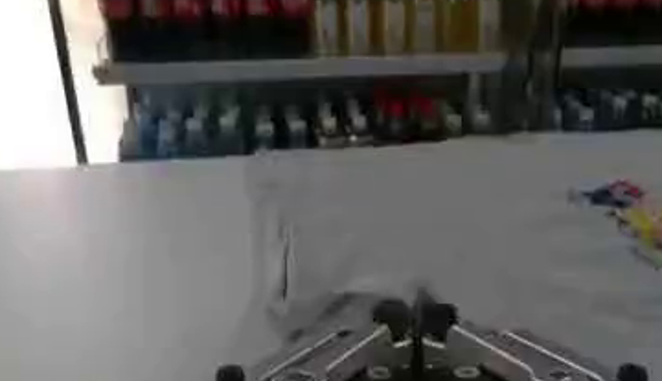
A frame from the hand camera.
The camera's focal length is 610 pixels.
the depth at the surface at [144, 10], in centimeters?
around 125.0 cm
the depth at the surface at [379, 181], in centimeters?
around 53.1 cm
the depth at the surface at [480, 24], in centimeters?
around 131.7 cm
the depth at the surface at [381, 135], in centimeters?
around 140.1 cm
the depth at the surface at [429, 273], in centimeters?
around 39.5 cm
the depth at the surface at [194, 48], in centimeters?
around 130.2 cm
